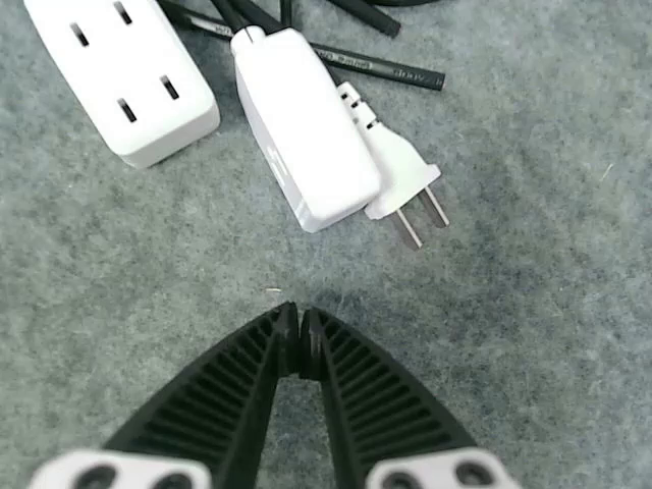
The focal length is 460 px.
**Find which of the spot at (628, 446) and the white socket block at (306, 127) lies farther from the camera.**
The spot at (628, 446) is more distant.

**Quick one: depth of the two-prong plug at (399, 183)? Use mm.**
Depth: 133mm.

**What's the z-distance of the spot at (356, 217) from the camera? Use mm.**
Estimated at 147mm.

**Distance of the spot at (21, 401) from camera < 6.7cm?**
no

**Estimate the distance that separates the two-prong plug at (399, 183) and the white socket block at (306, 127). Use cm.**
They're about 3.3cm apart.

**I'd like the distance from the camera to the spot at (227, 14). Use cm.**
Approximately 13.8cm.

